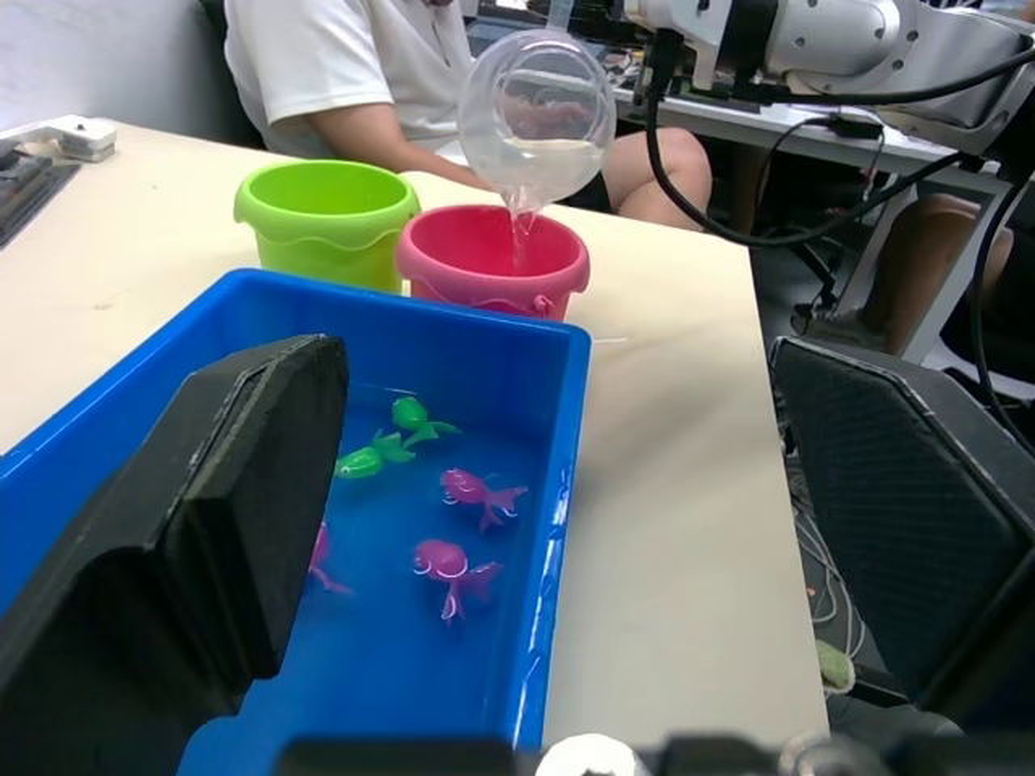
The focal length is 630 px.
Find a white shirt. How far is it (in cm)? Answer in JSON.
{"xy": [372, 63], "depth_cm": 80.2}
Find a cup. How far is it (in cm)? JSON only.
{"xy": [537, 107], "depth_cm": 33.4}
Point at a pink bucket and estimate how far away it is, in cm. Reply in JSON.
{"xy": [494, 259], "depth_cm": 41.2}
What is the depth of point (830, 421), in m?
0.08
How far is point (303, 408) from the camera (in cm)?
7.6
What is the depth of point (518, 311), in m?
0.33
